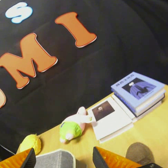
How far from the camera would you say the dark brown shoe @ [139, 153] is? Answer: Maybe 22.6 centimeters.
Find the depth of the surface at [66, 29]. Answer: Roughly 67.4 centimeters from the viewpoint.
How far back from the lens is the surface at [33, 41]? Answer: Estimated at 65.6 centimeters.
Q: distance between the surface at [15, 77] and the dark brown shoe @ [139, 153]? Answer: Just about 84.1 centimeters.
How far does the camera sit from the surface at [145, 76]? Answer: Roughly 49.9 centimeters from the viewpoint.
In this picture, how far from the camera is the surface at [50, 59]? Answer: 70.6 centimeters.
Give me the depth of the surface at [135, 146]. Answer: 25.8 centimeters.
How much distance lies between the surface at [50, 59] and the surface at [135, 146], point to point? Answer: I'd say 70.0 centimeters.
